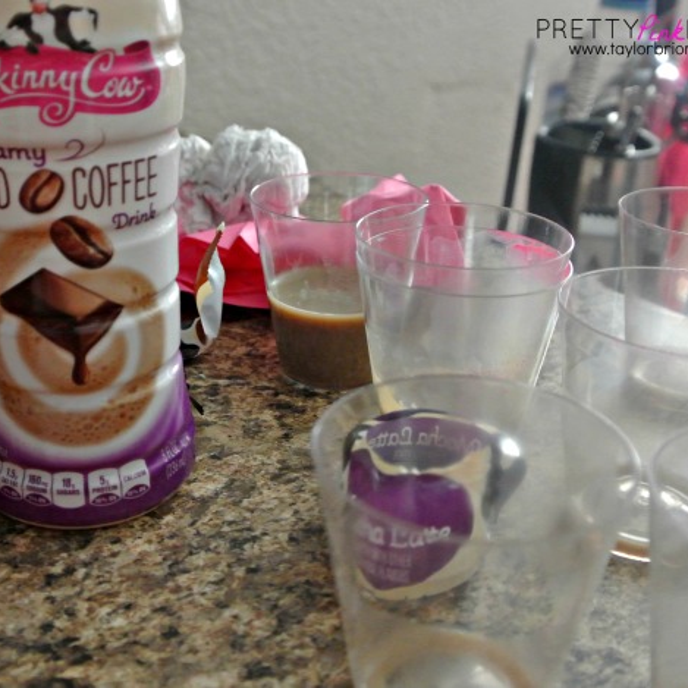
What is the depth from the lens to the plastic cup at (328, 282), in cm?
30.3
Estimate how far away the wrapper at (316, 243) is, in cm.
37.4
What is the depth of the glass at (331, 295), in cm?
30.3
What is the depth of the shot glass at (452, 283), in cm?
25.5
